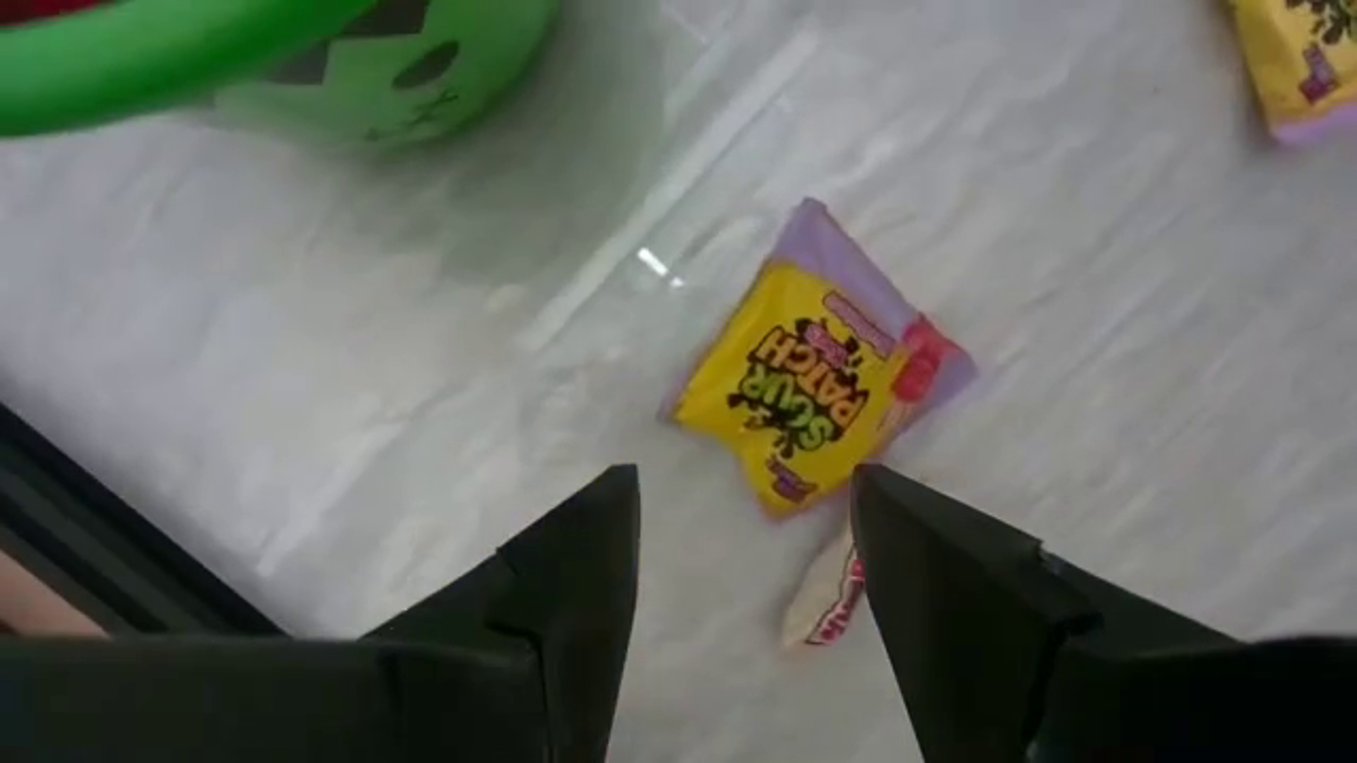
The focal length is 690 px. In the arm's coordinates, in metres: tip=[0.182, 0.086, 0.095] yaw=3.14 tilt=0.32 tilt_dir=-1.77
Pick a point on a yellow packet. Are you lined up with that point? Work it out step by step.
Yellow packet: pixel (1311, 73)
Spot straight below the gripper: (697, 439)
Offset right in the picture ≈ 0.175 m
Offset up in the picture ≈ 0.105 m
Picture right, in the arm's axes = (cos(yaw), sin(yaw)) = (cos(3.14), sin(3.14)) = (-1.000, 0.002)
Picture up, in the arm's axes = (-sin(yaw), cos(yaw)) = (-0.002, -1.000)
Move = offset right * picture right + offset up * picture up = 0.175 * (-1.000, 0.002) + 0.105 * (-0.002, -1.000) = (-0.175, -0.105) m
New position = tip + move = (0.182, 0.086) + (-0.175, -0.105) = (0.007, -0.019) m
Length of the move = sqrt((-0.175)^2 + (-0.105)^2) = 0.204 m
Lined up (within 0.02 m)? 0.204 >= 0.02, so no
